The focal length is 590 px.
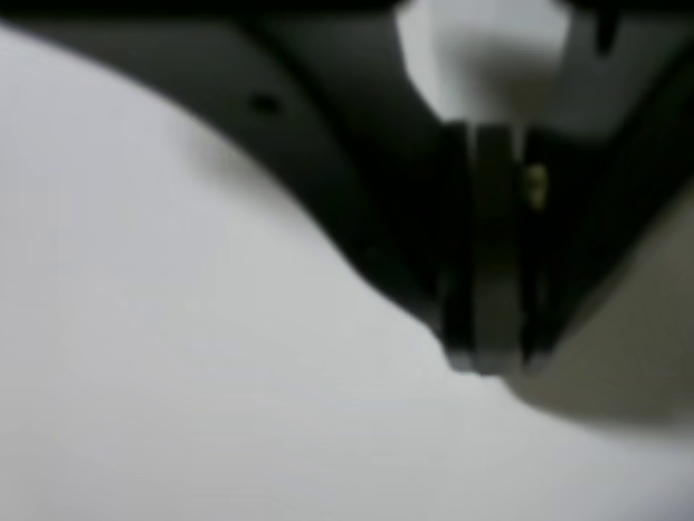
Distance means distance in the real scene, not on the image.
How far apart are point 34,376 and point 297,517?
5.1 cm

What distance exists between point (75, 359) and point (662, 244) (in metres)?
0.114

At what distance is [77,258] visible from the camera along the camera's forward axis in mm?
116

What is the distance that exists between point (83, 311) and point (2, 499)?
0.034 metres

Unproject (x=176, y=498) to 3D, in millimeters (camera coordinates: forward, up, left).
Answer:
(117, -43, 30)

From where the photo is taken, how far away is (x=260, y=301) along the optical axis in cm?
11.7

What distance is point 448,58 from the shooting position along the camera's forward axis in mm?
117

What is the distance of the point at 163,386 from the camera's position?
0.382 feet

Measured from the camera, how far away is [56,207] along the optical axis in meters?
0.116

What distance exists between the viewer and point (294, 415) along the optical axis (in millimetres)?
117

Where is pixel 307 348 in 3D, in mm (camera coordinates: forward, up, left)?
(117, -17, 7)

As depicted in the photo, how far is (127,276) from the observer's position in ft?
0.381

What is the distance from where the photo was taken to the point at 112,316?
11.6cm

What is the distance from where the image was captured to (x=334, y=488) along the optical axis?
4.62 inches

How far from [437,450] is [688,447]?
0.187 ft

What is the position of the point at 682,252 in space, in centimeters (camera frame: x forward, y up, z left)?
(11.9, 0.2, -7.2)

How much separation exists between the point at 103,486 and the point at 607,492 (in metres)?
0.096
